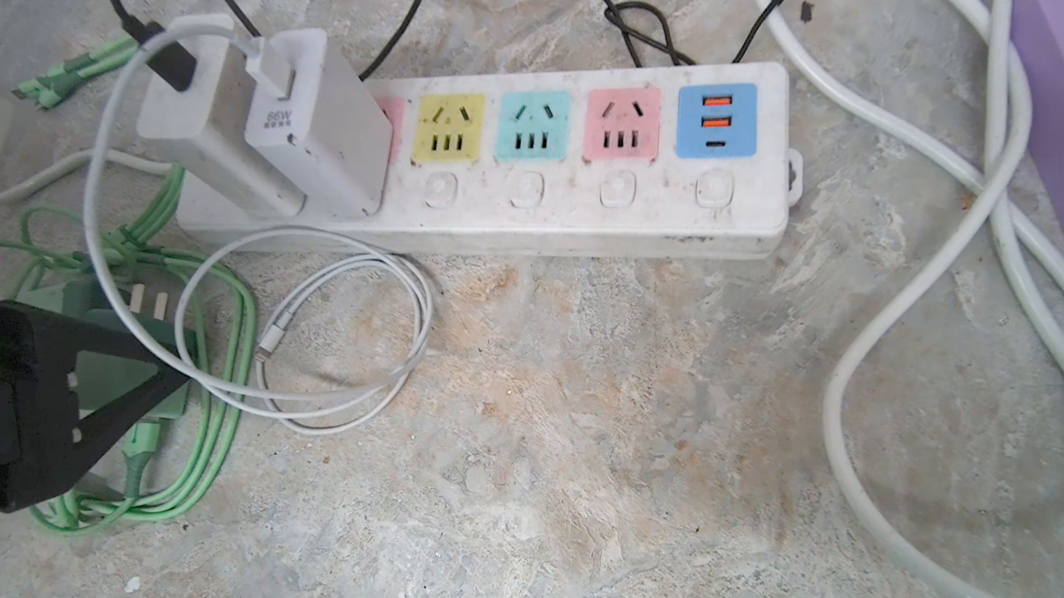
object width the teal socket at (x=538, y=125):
3.5 centimeters
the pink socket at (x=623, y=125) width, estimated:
3.5 centimeters
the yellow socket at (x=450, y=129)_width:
3.3 centimeters
